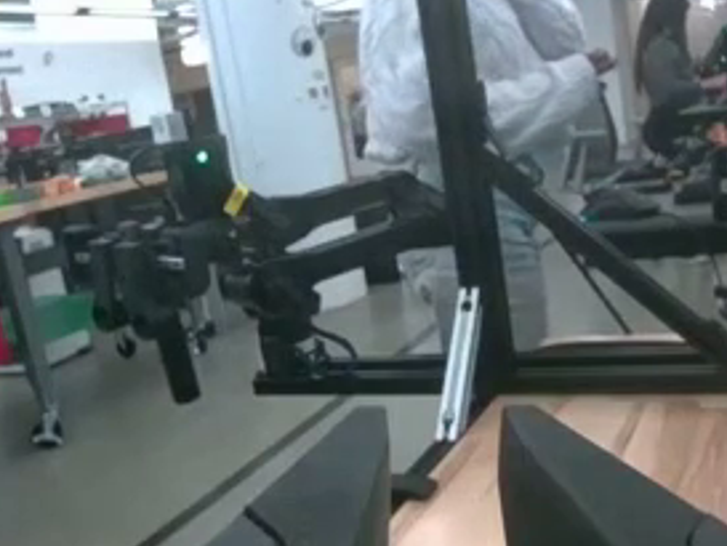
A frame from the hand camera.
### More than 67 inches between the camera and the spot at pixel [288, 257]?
no

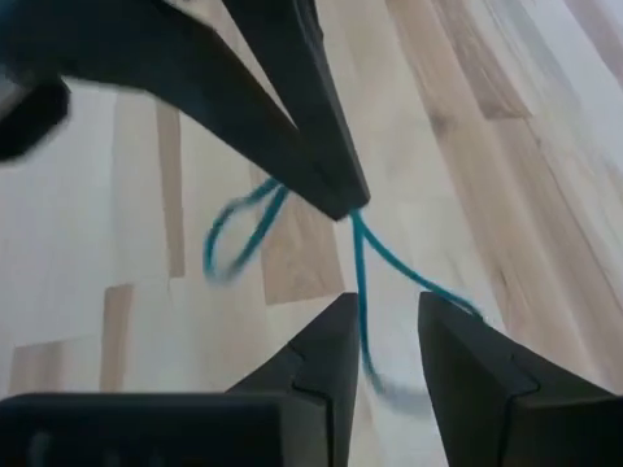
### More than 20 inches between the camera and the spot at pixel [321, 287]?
no

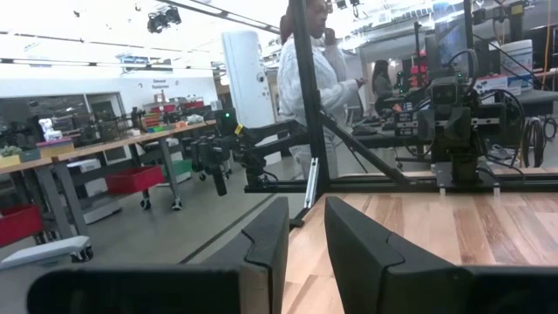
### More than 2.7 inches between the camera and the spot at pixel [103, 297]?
no

